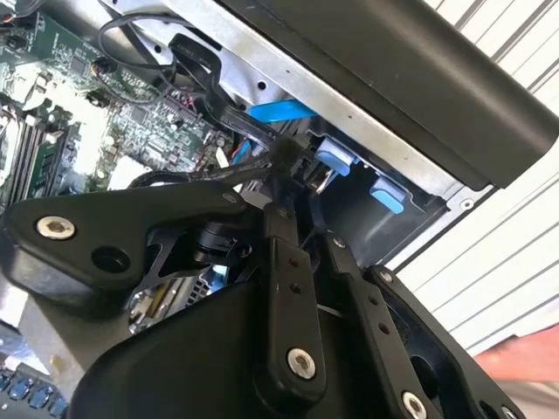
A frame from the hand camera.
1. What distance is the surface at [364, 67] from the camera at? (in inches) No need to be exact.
The camera is 5 inches from the surface at [364, 67].
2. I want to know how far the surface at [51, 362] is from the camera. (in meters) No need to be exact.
The depth is 0.07 meters.
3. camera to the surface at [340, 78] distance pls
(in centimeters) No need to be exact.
Depth: 12 centimeters.
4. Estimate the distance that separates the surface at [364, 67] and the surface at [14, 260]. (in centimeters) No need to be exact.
11 centimeters or so.
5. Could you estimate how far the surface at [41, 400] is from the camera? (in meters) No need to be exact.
The depth is 0.34 meters.
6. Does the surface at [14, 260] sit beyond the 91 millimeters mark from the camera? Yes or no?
no
